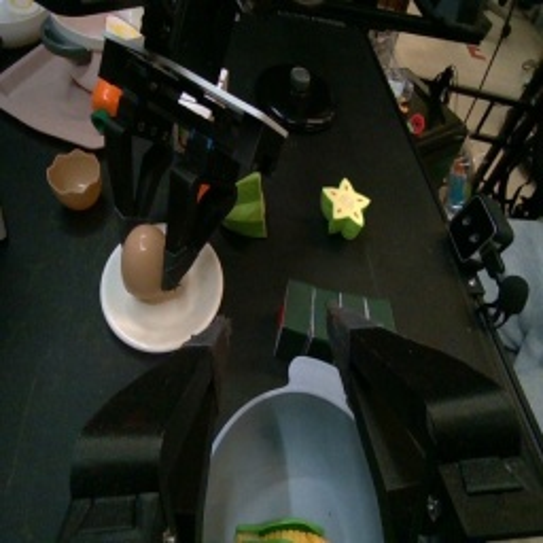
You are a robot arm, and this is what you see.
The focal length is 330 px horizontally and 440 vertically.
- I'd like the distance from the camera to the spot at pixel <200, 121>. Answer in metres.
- 0.209 metres
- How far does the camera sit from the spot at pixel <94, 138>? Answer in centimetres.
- 38.8 centimetres
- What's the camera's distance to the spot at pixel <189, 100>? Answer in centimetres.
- 21.0 centimetres
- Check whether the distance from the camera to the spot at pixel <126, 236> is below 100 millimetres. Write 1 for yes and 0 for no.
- 0
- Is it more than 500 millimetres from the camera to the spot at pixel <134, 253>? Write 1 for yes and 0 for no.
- 0
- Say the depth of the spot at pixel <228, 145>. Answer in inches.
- 8.3 inches
